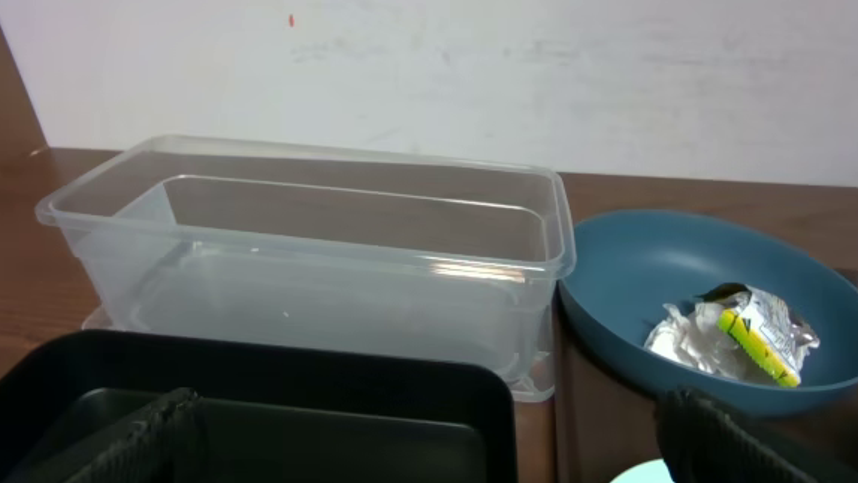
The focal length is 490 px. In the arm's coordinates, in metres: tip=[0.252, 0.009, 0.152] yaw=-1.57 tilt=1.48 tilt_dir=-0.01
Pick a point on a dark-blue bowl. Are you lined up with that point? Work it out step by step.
Dark-blue bowl: at (656, 254)
Going straight down, the gripper lands: below the image
Gap right in the image ≈ 0.203 m
Gap up in the image ≈ 0.286 m
Image right, in the arm's axes = (cos(yaw), sin(yaw)) = (cos(-1.57), sin(-1.57)) = (0.001, -1.000)
Image up, in the arm's axes = (-sin(yaw), cos(yaw)) = (1.000, 0.001)
Move = gap right × image right + gap up × image up = 0.203 × (0.001, -1.000) + 0.286 × (1.000, 0.001) = (0.286, -0.203) m
New position = tip + move = (0.252, 0.009) + (0.286, -0.203) = (0.538, -0.194) m
Length of the move = √(0.286² + (-0.203)²) = 0.351 m
Lined up (within 0.02 m)? 0.351 ≥ 0.02, so no
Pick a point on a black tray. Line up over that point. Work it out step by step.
Black tray: at (344, 431)
Going straight down, the gripper lands: below the image
Gap right in the image ≈ -0.041 m
Gap up in the image ≈ 0.119 m
Image right, in the arm's axes = (cos(yaw), sin(yaw)) = (cos(-1.57), sin(-1.57)) = (0.001, -1.000)
Image up, in the arm's axes = (-sin(yaw), cos(yaw)) = (1.000, 0.001)
Move = gap right × image right + gap up × image up = -0.041 × (0.001, -1.000) + 0.119 × (1.000, 0.001) = (0.119, 0.041) m
New position = tip + move = (0.252, 0.009) + (0.119, 0.041) = (0.371, 0.050) m
Length of the move = √(0.119² + 0.041²) = 0.126 m
Lined up before the move (within 0.02 m)? 0.126 ≥ 0.02, so no
